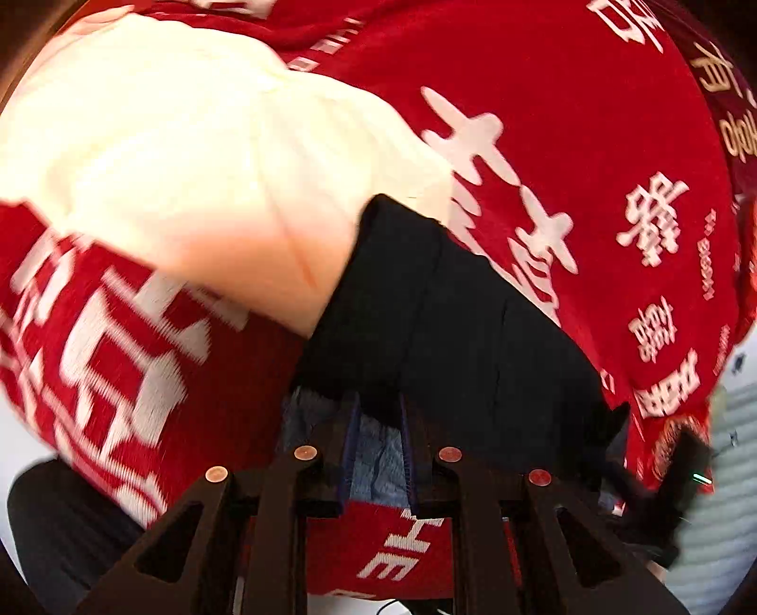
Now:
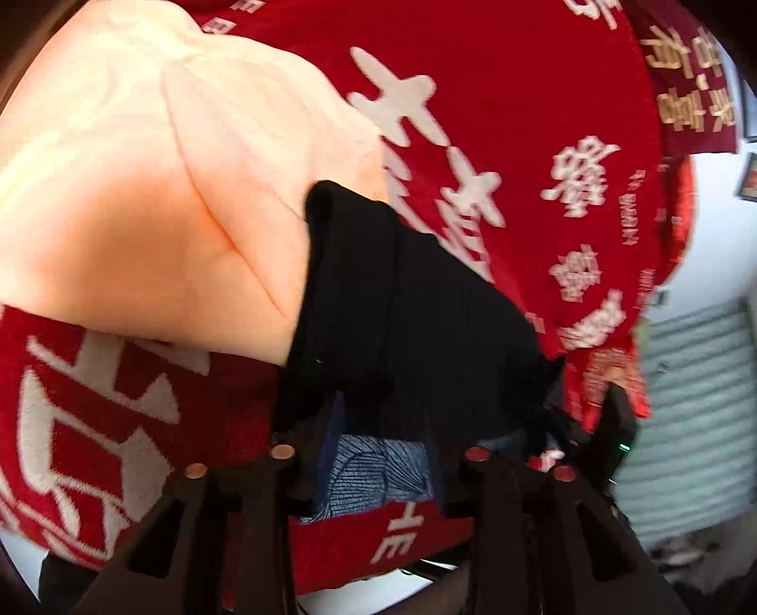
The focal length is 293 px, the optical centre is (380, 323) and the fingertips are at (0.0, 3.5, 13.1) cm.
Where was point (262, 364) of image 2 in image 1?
[290, 333]
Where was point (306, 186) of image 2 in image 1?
[365, 199]
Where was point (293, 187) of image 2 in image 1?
[352, 198]
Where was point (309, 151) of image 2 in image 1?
[373, 173]
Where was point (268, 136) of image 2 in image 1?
[337, 157]
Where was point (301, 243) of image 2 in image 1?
[351, 242]
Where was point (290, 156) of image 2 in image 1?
[354, 175]
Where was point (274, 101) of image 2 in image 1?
[346, 130]
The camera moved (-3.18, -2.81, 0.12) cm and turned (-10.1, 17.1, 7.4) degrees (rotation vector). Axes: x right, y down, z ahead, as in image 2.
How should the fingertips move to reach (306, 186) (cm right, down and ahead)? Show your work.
Match in image 1: (365, 199)
Lens distortion: too large to triangulate
Depth by eye ≈ 15.9 cm
Right of the camera ≈ -4.5 cm
Down from the camera ≈ -8.3 cm
Offset = (right, down, depth) − fingertips = (-4.5, -8.3, 15.9) − (0.0, 3.5, 13.1) = (-4.5, -11.8, 2.8) cm
Between the fingers? no
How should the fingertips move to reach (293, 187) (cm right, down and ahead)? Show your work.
Match in image 1: (352, 198)
Lens distortion: too large to triangulate
Depth by eye ≈ 14.9 cm
Right of the camera ≈ -5.0 cm
Down from the camera ≈ -7.8 cm
Offset = (right, down, depth) − fingertips = (-5.0, -7.8, 14.9) − (0.0, 3.5, 13.1) = (-5.0, -11.3, 1.8) cm
Between the fingers? no
